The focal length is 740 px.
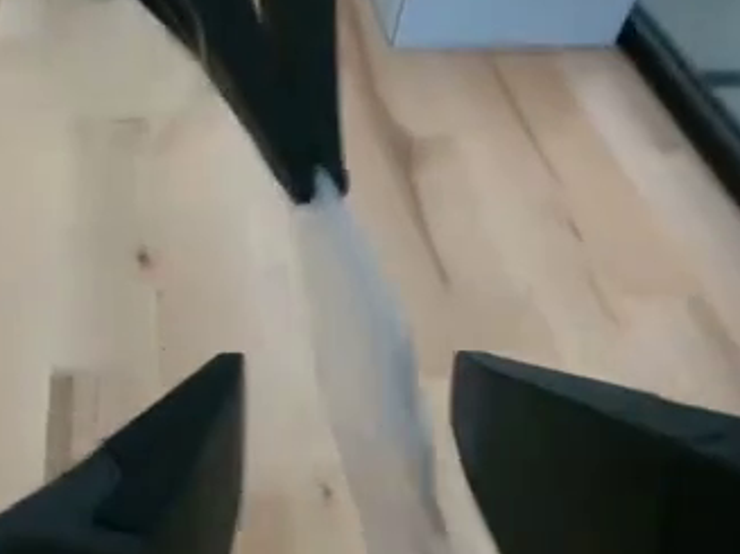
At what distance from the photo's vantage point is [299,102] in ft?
0.450

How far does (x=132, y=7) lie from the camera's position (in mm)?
444

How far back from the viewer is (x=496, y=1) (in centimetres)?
45.8

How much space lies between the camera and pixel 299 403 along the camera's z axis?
29.3 cm

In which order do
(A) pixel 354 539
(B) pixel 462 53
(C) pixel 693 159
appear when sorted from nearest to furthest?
(A) pixel 354 539
(C) pixel 693 159
(B) pixel 462 53

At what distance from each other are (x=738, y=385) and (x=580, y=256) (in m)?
0.088

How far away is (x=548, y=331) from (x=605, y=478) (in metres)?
0.272

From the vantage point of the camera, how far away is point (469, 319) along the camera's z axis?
0.337m

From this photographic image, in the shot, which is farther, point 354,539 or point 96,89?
point 96,89

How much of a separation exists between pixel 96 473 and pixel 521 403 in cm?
5.0

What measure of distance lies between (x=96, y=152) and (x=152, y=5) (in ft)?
0.723

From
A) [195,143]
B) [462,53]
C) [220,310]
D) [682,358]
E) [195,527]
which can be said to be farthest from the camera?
[462,53]

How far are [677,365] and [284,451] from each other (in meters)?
0.183

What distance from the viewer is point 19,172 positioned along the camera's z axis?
340 millimetres

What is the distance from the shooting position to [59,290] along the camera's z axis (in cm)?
30.3

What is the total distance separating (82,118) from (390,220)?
0.172m

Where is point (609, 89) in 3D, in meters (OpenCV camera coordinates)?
(0.149, -0.119, 0.479)

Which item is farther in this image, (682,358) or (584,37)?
(584,37)

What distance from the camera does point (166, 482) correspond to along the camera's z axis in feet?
0.207

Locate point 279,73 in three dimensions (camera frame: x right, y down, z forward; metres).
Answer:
(-0.017, -0.038, 0.136)

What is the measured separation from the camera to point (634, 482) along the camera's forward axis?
0.072 meters

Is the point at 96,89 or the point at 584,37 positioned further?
the point at 584,37

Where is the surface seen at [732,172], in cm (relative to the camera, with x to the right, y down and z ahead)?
(19.9, -5.8, 43.1)
